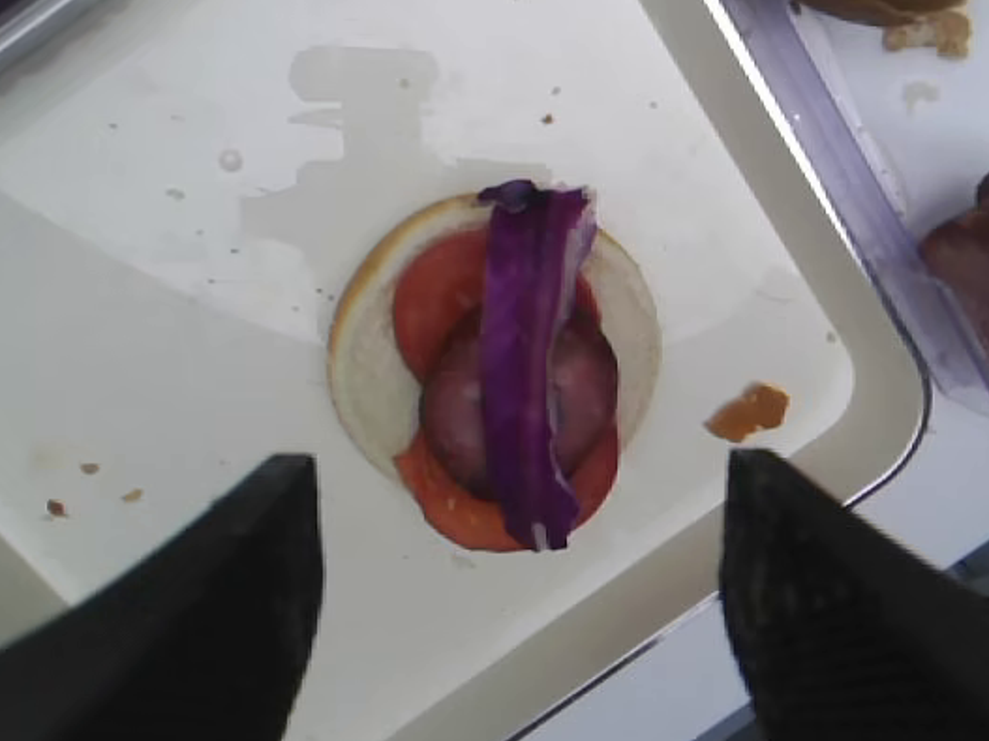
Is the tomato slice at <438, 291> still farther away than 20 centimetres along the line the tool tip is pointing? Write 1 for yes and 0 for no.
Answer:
0
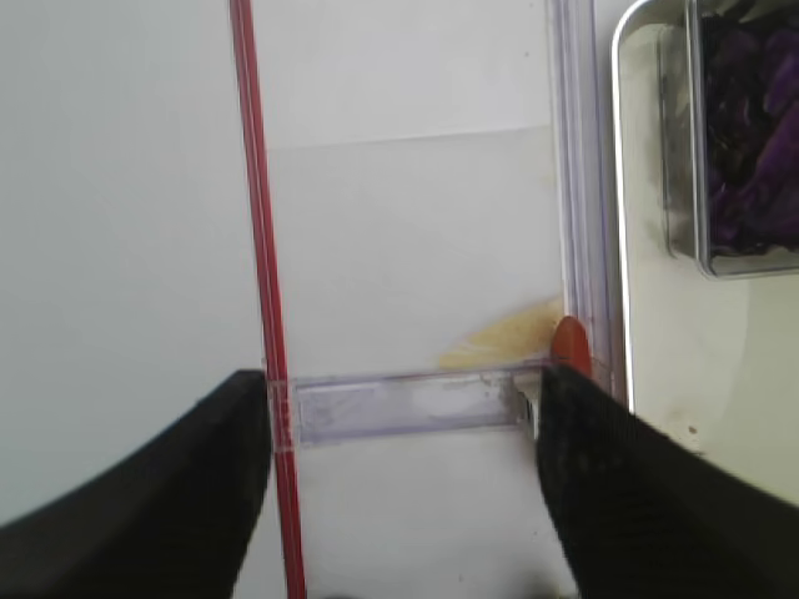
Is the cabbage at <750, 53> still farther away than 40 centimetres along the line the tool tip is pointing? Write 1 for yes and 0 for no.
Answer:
0
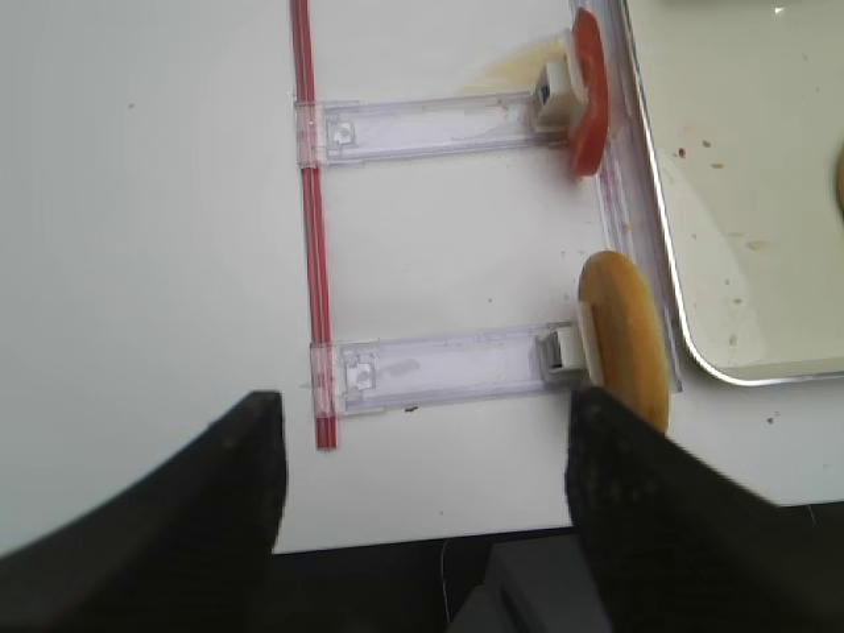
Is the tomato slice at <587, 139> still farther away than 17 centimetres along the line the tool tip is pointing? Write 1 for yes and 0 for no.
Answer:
1
